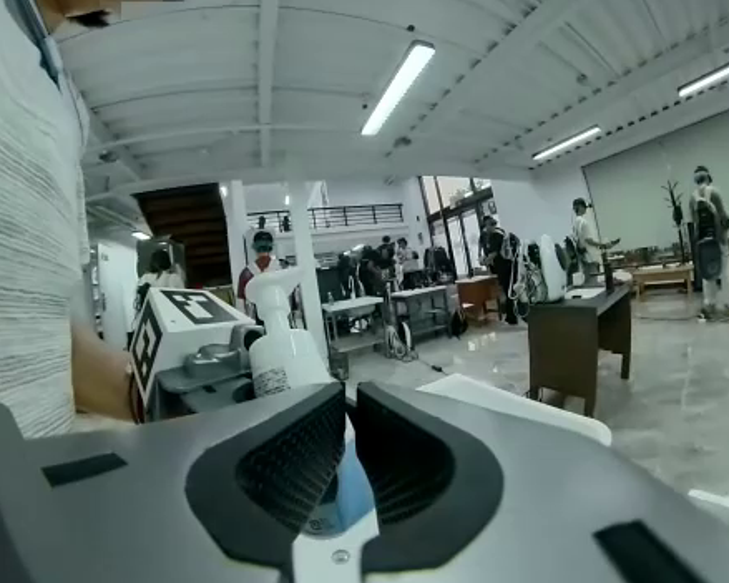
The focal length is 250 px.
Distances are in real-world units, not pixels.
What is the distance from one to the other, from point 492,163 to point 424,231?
184.4 centimetres

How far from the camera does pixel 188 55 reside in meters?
1.10

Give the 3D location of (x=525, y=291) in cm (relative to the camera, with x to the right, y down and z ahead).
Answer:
(99.7, 1.9, 142.8)

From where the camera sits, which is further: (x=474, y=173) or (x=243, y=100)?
(x=474, y=173)

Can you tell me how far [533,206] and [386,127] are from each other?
3499mm

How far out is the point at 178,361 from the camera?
0.491ft

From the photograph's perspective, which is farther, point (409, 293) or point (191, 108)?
point (409, 293)

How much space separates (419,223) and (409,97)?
283.0 centimetres

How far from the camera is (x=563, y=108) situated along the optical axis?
7.840ft

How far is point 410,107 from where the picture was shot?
2.35 meters

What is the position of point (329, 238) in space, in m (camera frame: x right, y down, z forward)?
(-0.666, -1.008, 4.672)

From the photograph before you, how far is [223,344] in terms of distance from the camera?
0.18m

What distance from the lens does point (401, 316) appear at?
3492mm

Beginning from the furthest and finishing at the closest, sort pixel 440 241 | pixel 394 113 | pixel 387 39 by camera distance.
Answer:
pixel 440 241 > pixel 394 113 > pixel 387 39

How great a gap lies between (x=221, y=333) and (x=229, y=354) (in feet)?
0.07

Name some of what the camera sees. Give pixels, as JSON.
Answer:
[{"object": "bottle", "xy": [276, 334]}]

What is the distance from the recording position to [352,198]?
476.0 cm

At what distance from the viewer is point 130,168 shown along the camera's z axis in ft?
6.46
